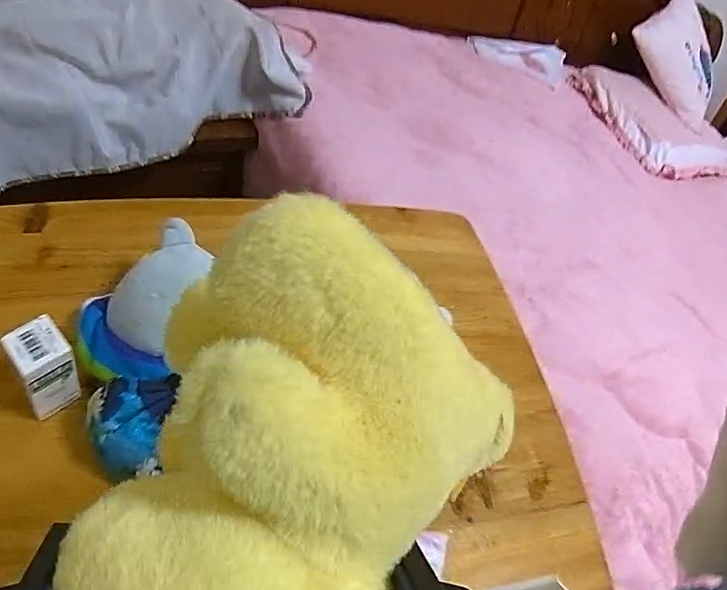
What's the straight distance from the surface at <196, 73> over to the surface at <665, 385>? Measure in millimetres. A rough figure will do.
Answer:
My estimate is 751 millimetres.
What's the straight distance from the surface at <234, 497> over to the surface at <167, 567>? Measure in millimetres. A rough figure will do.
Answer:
My estimate is 16 millimetres.
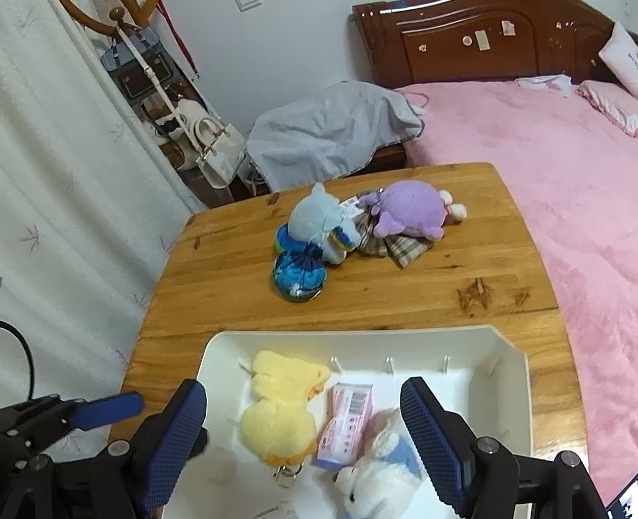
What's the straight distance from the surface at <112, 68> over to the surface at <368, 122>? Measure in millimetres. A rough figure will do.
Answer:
My estimate is 758 millimetres.
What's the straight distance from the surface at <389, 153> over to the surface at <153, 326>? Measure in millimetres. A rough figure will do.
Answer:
My estimate is 784 millimetres.
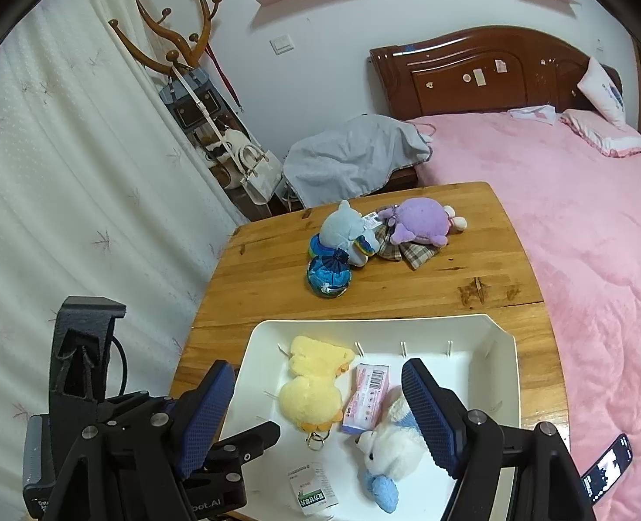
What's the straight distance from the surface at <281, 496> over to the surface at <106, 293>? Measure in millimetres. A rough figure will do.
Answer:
My estimate is 454 millimetres.
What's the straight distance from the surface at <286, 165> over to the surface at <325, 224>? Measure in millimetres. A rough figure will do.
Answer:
My estimate is 599 millimetres.
